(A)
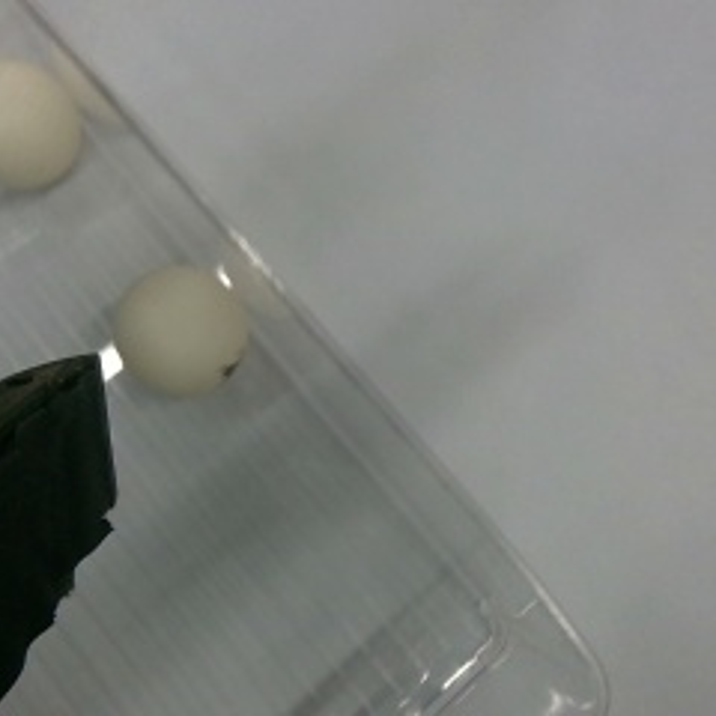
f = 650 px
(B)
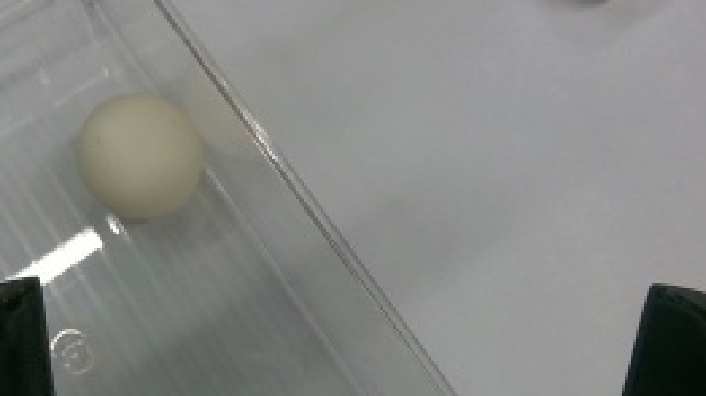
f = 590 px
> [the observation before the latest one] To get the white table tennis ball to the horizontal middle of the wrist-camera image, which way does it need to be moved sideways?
right
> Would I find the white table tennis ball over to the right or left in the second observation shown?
left
